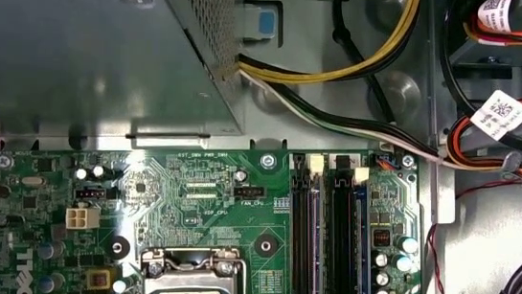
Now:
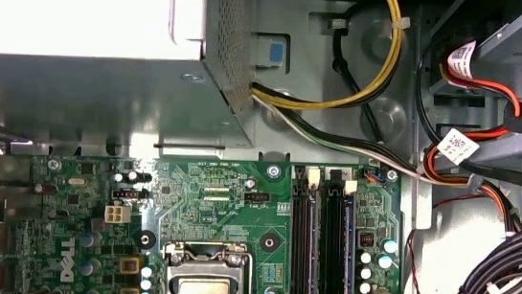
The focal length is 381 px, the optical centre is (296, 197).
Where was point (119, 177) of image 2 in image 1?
[82, 174]
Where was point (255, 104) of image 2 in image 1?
[243, 83]
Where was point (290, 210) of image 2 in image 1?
[289, 206]
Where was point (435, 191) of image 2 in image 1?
[458, 178]
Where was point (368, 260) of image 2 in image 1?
[384, 263]
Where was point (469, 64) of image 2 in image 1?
[508, 14]
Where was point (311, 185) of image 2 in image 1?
[314, 175]
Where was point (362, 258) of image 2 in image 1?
[377, 260]
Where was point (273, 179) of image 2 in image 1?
[268, 170]
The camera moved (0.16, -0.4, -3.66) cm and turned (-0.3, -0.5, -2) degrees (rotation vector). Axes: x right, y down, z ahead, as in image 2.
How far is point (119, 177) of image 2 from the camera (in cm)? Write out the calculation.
Same point in image 1: (82, 174)
Lens distortion: small
With the camera's turn undone = (82, 174) rotated by (0.3, 0.5, 2) degrees = (87, 165)
Disparity in x = 87 - 119 = -32 px
Pixels from centre = 87 - 296 = -209 px
Depth = (focal length · move right - pixels from centre · move ahead) / disparity = (381 · 0.16 - (-209) · (-3.66)) / (-32) = (60.96 - 764.94) / (-32) = -703.98 / (-32) = 22.0 cm
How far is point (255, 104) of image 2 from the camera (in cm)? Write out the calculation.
Same point in image 1: (243, 83)
Lens distortion: small
With the camera's turn undone = (243, 83) rotated by (0.3, 0.5, 2) degrees = (250, 79)
Disparity in y = 79 - 104 = -25 px
Pixels from centre = 79 - 197 = -118 px
Depth = (focal length · move down - pixels from centre · move ahead) / disparity = (381 · (-0.4) - (-118) · (-3.66)) / (-25) = (-152.4 - 431.88) / (-25) = -584.28 / (-25) = 23.4 cm
